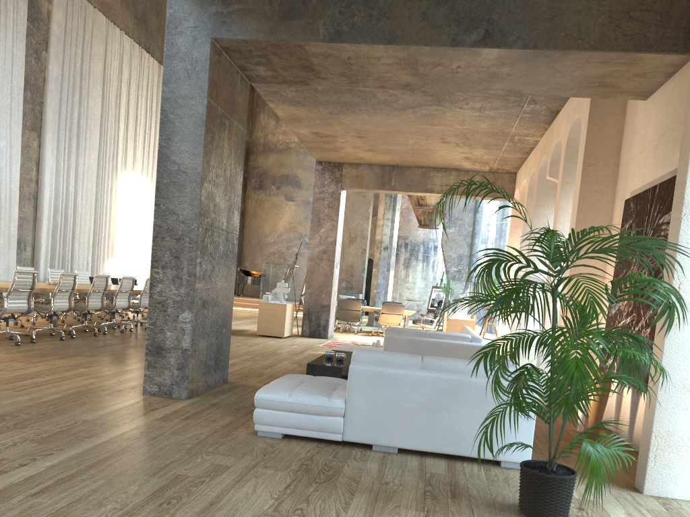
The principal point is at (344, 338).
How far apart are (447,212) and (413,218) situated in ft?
23.4

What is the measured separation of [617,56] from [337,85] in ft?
8.83

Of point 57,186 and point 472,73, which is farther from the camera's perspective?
point 57,186

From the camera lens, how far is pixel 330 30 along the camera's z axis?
16.7 ft

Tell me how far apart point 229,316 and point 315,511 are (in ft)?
12.3

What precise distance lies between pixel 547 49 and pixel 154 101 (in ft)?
64.6

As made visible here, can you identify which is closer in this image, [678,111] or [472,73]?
[678,111]

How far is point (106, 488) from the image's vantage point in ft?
10.3

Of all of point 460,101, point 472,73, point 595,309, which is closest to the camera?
point 595,309

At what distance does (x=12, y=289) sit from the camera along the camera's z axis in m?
7.83

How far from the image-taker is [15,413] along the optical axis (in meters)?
4.48

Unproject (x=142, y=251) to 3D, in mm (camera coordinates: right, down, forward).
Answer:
(-7431, -3198, 21731)

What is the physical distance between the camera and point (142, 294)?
37.5 feet

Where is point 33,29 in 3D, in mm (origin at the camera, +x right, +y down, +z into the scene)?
(-7995, -7923, 15191)

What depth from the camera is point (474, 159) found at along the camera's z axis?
37.4 feet

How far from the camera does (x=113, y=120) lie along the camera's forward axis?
62.0 ft

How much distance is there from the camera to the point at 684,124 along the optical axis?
383 centimetres

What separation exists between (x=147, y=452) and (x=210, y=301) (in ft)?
7.61

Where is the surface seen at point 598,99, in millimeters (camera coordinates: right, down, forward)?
(2760, -2605, 6460)

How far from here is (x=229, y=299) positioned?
252 inches

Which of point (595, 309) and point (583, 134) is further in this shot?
point (583, 134)

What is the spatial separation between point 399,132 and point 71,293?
5918 millimetres

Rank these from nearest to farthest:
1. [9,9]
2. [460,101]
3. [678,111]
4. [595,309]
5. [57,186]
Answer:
[595,309], [678,111], [460,101], [9,9], [57,186]
